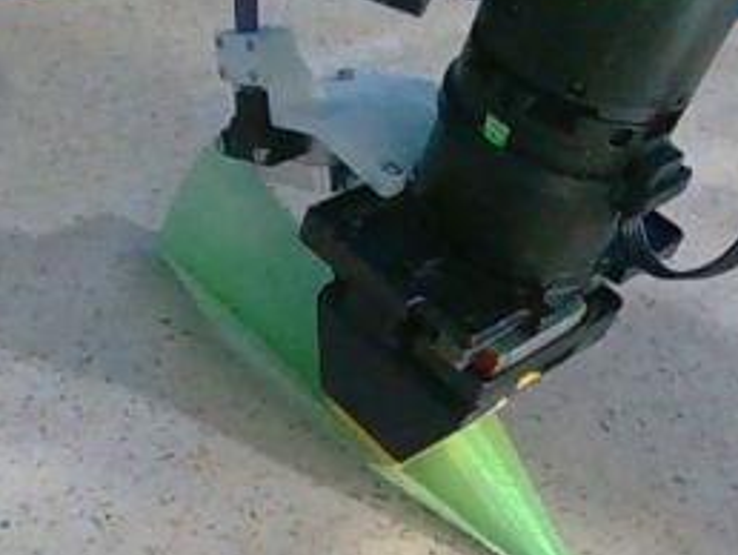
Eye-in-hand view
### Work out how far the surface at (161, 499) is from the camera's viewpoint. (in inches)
Roughly 13.6 in.

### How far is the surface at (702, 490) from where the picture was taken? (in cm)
40.6 cm or so.

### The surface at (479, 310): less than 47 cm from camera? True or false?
True.

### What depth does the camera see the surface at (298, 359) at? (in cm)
Approximately 38.1 cm.

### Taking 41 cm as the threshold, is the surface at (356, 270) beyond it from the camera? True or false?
False.

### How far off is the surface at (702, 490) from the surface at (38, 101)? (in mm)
~330 mm

